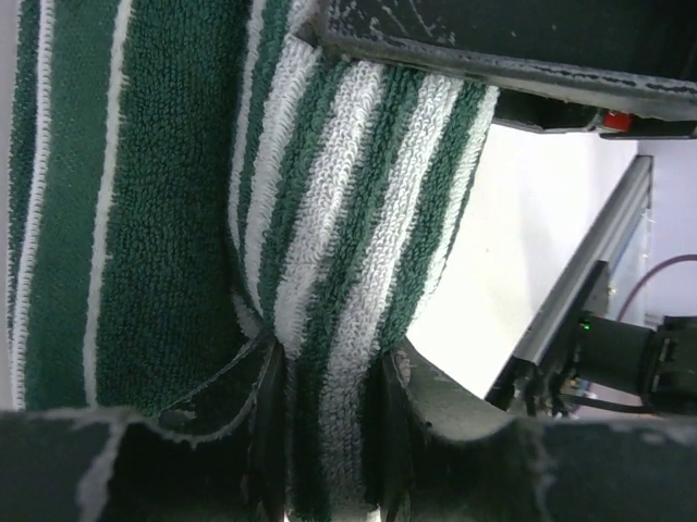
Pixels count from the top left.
Estimate the distance between the camera and the striped cloth at (351, 218). [centimeters] Just the number.
10.3
What depth would a depth sensor at the camera report for the surface at (259, 178)? [centimeters] Just the number.
11.0
The surface at (102, 343) from the striped cloth at (351, 218), distance? [centimeters] Just the number.
7.4
Find out if the surface at (88, 78) is farther than 20 centimetres from the camera
no
Could you work out the distance between the surface at (402, 20) and the surface at (88, 78)? [centimeters] Just the number.
7.5
Estimate depth: the surface at (402, 20). [centimeters] Just the number.
9.3
